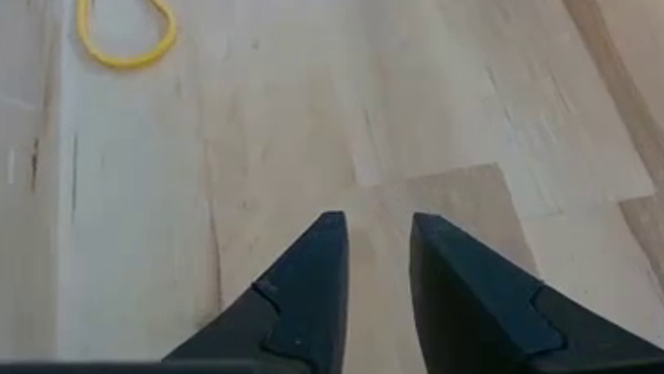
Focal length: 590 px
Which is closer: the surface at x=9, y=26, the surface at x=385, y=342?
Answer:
the surface at x=385, y=342
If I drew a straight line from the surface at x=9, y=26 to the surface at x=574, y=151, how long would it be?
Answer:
0.197 m
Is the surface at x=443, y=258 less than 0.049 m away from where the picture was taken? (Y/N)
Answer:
N
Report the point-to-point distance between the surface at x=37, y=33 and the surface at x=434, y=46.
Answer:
0.140 m
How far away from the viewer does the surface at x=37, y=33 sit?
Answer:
0.206 m
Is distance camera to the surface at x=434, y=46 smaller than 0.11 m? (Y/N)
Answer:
N
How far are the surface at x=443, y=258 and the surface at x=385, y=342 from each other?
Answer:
0.080 m
